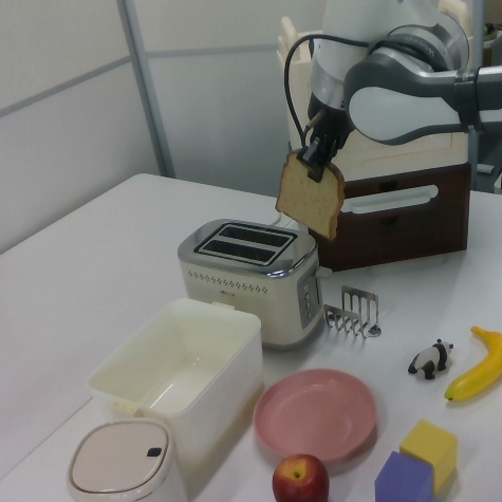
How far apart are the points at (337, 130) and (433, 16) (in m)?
0.209
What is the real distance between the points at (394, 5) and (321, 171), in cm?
31.8
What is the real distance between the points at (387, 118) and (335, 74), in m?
0.144
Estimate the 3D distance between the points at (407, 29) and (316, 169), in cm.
27.0
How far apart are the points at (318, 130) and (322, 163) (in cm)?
7.8
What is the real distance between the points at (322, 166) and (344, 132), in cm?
9.1
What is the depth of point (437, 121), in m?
0.681
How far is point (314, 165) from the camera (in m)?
0.922
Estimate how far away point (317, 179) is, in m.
1.005
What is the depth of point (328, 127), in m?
0.881
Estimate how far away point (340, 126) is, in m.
0.878
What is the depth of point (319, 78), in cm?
82.4
